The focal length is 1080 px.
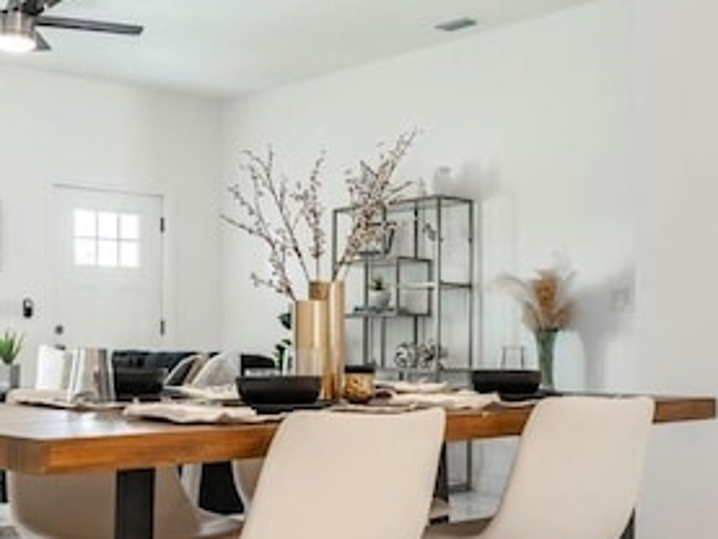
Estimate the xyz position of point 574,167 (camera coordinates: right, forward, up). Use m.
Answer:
(1.20, 6.05, 0.57)

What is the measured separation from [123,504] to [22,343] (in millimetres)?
5944

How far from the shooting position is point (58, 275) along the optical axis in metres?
7.67

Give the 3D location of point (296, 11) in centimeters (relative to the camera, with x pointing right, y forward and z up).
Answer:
(-35, 631, 147)

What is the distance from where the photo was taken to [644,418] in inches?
93.2

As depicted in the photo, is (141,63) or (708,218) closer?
(708,218)

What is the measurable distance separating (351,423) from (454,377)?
4.84m

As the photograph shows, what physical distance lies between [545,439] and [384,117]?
206 inches

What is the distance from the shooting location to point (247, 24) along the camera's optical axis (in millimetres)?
6554

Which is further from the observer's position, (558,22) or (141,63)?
(141,63)

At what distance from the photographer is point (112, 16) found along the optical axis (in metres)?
6.41

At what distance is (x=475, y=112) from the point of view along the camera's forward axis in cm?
666

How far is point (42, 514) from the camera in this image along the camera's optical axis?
242 centimetres

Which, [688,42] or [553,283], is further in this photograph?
[553,283]

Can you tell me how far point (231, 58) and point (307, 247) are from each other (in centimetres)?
148

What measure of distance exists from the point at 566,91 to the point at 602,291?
1.16 metres

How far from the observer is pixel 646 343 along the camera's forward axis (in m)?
3.95

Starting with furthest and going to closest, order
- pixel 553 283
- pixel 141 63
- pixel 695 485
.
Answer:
pixel 141 63 → pixel 553 283 → pixel 695 485

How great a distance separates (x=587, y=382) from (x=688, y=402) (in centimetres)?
332

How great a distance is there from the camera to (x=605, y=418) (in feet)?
7.46

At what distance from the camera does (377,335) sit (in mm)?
7092

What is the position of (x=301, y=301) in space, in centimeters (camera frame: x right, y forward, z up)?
(-12, 238, -7)

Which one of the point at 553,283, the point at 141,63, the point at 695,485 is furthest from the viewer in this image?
the point at 141,63
